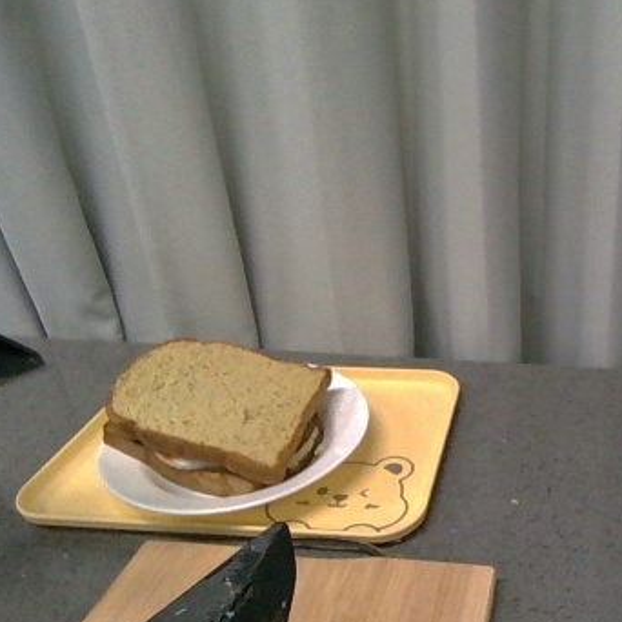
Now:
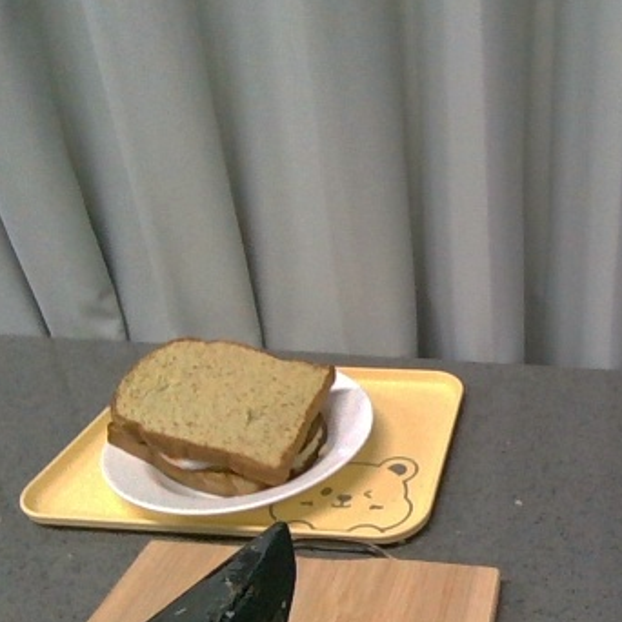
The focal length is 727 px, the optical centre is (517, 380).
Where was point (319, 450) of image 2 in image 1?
[315, 449]
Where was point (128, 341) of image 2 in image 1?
[125, 341]
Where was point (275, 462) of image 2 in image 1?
[271, 462]
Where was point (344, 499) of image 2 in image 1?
[340, 498]
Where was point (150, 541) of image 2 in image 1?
[145, 541]
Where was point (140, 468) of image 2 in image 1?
[136, 468]
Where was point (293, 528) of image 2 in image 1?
[292, 527]
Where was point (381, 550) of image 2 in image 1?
[376, 549]
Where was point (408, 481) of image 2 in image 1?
[404, 480]
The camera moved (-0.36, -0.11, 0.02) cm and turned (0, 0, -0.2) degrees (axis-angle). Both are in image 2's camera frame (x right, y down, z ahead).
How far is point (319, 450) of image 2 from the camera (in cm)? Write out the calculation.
Same point in image 1: (315, 449)
Lens distortion: small
Without the rotation = (315, 449) rotated by (0, 0, 0.2) degrees = (315, 448)
Shift in x = 315 - 319 = -4 px, too small to triangulate
Depth ≈ 55.2 cm
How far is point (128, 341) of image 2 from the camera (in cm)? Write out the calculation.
Same point in image 1: (125, 341)
Lens distortion: small
Without the rotation = (125, 341) rotated by (0, 0, 0.2) degrees = (125, 340)
Shift in x = 125 - 128 = -3 px, too small to triangulate
Depth ≈ 77.6 cm
